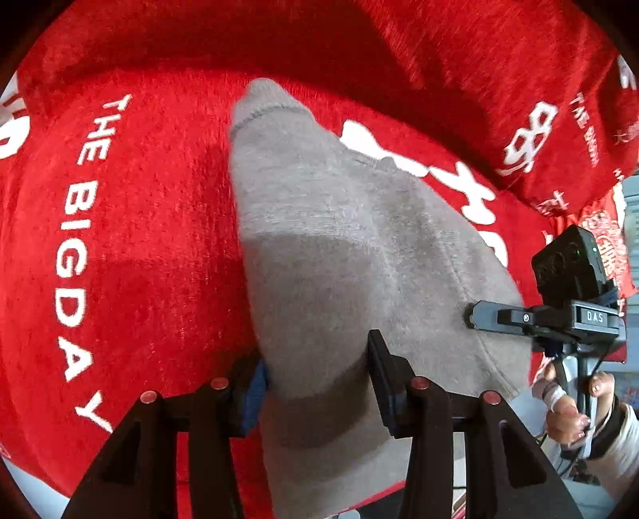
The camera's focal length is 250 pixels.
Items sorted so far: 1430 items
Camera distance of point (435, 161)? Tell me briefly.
Looks like 29.5 cm.
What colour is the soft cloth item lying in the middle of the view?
It is grey.
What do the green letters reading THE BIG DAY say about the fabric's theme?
The letters reading THE BIG DAY are white, not green, and they suggest a special occasion.
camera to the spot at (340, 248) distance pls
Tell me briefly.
12.2 cm, roughly.
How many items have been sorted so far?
So far, 1430 items have been sorted.
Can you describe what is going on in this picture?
A soft cloth item lies on printed fabric, with two dark gripper jaws reaching in from the bottom edge. On the right, a hand holds another black device with a camera-like block on top, and more printed fabric is visible behind it.
